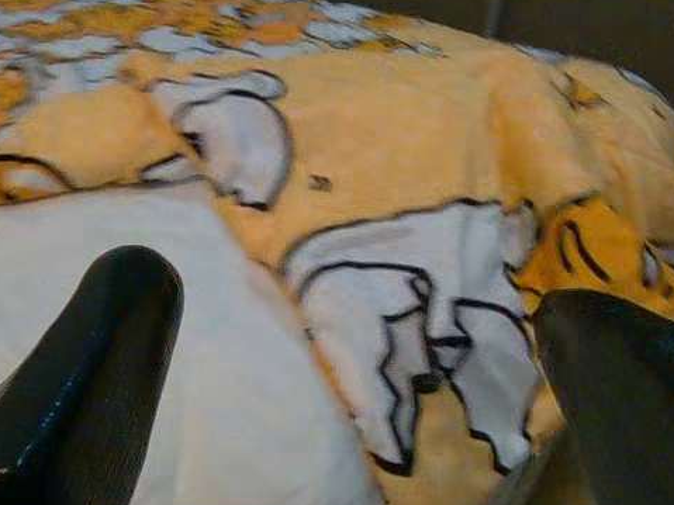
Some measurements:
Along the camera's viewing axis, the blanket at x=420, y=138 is 45.9cm out.
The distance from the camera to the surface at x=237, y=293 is 36.4cm.
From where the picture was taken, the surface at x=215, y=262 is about 38.7cm away.
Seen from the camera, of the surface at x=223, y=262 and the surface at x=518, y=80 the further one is the surface at x=518, y=80.
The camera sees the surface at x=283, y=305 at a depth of 35.5cm.
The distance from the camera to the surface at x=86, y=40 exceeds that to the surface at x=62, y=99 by 27.1cm.
